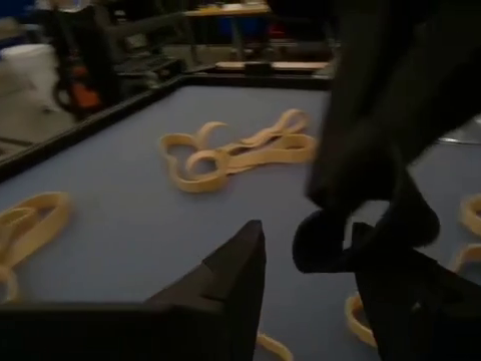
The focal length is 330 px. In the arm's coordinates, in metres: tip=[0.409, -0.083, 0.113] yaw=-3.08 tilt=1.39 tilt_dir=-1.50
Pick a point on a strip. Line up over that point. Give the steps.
Strip: pixel (15, 232)
Where the gripper would land: (311, 239)
Gap right in the picture ≈ -0.259 m
Gap up in the picture ≈ 0.144 m
Picture right, in the arm's axes = (cos(yaw), sin(yaw)) = (cos(-3.08), sin(-3.08)) = (-0.998, -0.062)
Picture up, in the arm's axes = (-sin(yaw), cos(yaw)) = (0.062, -0.998)
Move = gap right * picture right + gap up * picture up = -0.259 * (-0.998, -0.062) + 0.144 * (0.062, -0.998) = (0.267, -0.128) m
Target = tip + move = (0.409, -0.083) + (0.267, -0.128) = (0.676, -0.211) m
Length of the move = sqrt(0.267^2 + (-0.128)^2) = 0.296 m
Lined up already (within 0.02 m)? 0.296 >= 0.02, so no
